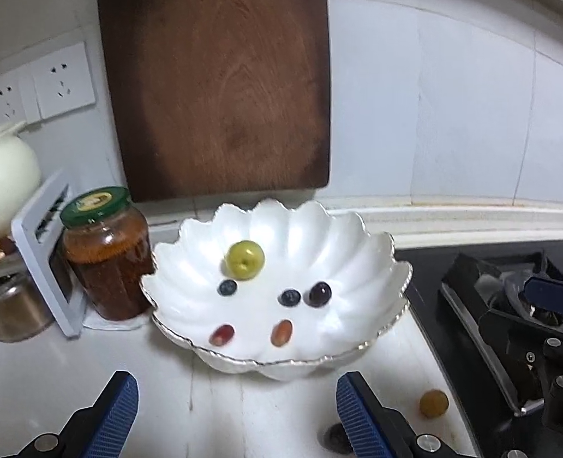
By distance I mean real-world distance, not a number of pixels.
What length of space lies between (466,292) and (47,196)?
49.1cm

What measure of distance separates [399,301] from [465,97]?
0.357 metres

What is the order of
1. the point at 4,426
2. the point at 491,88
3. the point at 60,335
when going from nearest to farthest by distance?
the point at 4,426
the point at 60,335
the point at 491,88

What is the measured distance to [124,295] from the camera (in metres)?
0.341

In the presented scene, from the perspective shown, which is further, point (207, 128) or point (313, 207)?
point (313, 207)

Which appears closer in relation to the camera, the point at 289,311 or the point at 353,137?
the point at 289,311

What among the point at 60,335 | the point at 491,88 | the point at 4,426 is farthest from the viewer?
the point at 491,88

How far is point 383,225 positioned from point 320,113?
0.689 ft

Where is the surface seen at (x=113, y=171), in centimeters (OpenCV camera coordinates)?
(-23.1, -8.8, 42.6)

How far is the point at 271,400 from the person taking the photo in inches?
10.85

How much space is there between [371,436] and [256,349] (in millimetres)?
254

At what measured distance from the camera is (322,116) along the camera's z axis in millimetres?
404

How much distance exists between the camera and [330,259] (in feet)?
1.446

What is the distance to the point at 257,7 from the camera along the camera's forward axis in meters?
0.329

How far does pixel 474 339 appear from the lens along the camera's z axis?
1.043 ft

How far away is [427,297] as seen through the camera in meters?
0.393

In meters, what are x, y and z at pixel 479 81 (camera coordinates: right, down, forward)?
(0.317, -0.245, 0.429)

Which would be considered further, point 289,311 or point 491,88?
point 491,88

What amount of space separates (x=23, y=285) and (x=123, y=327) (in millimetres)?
135

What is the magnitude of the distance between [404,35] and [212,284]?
429mm

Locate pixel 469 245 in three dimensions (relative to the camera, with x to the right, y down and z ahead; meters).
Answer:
(0.313, 0.015, 0.494)

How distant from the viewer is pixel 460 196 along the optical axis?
0.530 meters

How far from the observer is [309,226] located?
46.5cm
